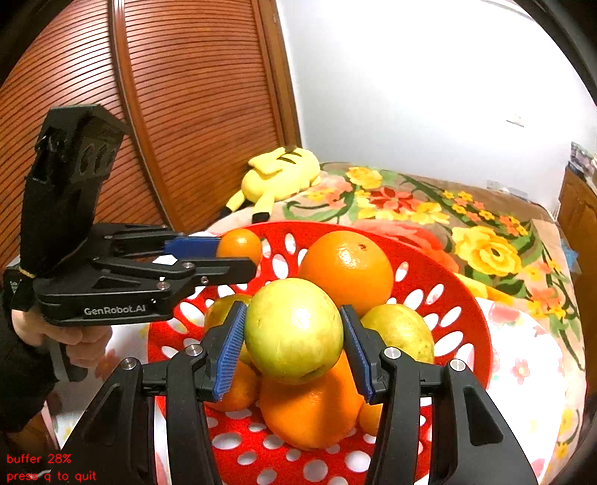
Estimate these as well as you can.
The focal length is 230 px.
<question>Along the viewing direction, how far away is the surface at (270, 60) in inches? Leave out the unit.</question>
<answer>33.0</answer>
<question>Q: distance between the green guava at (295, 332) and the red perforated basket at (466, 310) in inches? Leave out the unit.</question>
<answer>4.8</answer>
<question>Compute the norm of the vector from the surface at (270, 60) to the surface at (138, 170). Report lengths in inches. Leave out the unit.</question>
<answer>31.3</answer>
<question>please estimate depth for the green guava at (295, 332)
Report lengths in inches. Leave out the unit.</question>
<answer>3.5</answer>
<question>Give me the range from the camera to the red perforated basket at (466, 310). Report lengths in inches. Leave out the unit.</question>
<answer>4.7</answer>
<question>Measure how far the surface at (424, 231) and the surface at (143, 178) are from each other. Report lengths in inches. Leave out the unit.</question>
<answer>39.7</answer>
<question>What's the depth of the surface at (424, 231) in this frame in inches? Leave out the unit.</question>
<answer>28.9</answer>
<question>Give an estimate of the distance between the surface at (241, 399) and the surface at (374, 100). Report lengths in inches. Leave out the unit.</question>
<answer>76.9</answer>
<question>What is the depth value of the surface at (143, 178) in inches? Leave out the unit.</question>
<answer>25.4</answer>
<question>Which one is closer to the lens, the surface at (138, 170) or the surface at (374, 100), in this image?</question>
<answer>surface at (138, 170)</answer>
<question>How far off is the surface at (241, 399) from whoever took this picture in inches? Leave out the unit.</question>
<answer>5.0</answer>
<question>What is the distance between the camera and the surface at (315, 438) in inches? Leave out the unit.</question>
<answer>4.0</answer>
